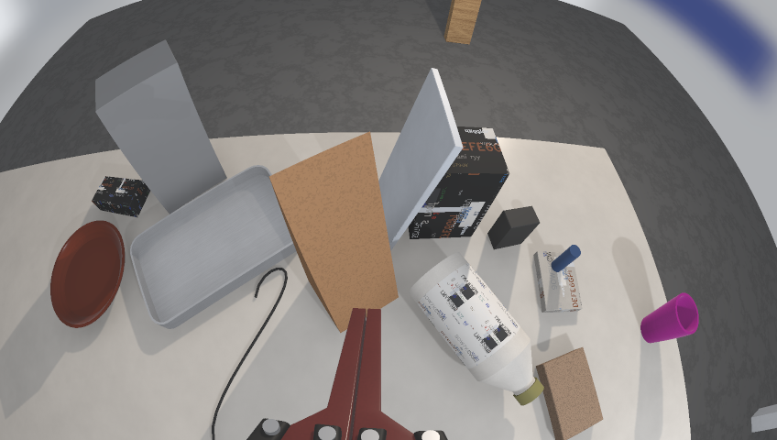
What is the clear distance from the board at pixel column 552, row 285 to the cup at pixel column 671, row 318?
119 mm
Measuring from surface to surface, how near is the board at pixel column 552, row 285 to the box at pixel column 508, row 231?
22 mm
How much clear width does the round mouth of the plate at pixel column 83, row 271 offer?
150 mm
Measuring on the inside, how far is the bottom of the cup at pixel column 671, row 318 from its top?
72 mm
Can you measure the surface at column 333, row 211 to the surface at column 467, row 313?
154 mm
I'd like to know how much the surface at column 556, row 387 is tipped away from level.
0 deg
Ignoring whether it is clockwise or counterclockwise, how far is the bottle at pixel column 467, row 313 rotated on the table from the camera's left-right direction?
55 deg
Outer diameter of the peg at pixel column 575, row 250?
16 mm
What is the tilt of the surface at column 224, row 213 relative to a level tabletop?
0 deg
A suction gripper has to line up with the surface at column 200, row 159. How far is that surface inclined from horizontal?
90 deg
